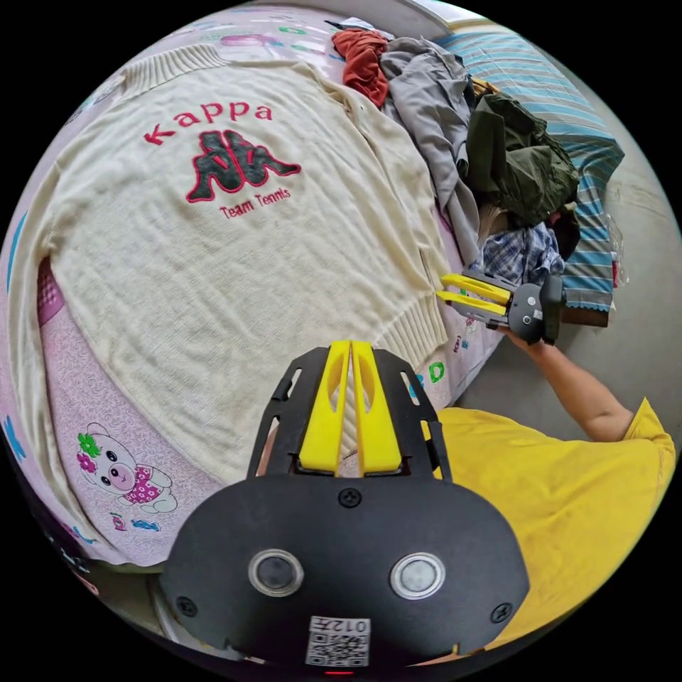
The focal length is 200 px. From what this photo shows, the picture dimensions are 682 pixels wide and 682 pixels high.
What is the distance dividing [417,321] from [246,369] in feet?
1.00

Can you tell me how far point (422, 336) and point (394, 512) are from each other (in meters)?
0.37

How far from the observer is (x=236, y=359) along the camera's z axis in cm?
19.9

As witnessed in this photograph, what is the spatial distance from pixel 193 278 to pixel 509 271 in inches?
36.71

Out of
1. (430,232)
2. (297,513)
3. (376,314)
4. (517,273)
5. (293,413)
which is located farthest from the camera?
(517,273)

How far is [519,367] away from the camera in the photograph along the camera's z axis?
71.64 inches

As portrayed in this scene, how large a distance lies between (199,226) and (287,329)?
0.15 meters

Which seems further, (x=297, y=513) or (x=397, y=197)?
(x=397, y=197)

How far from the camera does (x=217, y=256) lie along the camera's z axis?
0.563 feet

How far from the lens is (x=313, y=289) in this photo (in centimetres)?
24.5

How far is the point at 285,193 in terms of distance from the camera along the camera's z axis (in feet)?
0.66

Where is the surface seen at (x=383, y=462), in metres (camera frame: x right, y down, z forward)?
(0.014, 0.040, 0.062)

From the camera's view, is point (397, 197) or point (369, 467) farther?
point (397, 197)

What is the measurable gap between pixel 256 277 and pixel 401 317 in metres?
0.24

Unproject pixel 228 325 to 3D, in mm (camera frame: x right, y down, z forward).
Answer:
(-122, -23, 190)

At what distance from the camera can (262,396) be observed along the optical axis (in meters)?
0.22

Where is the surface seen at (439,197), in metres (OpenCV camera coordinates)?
(0.232, -0.364, 0.372)

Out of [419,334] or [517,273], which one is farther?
[517,273]

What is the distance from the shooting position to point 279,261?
21.6 centimetres

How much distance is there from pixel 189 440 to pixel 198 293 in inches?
6.50

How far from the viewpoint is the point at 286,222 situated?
211 mm

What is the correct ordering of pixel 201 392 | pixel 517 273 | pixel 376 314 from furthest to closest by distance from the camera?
pixel 517 273, pixel 376 314, pixel 201 392

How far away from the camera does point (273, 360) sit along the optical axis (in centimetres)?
22.5
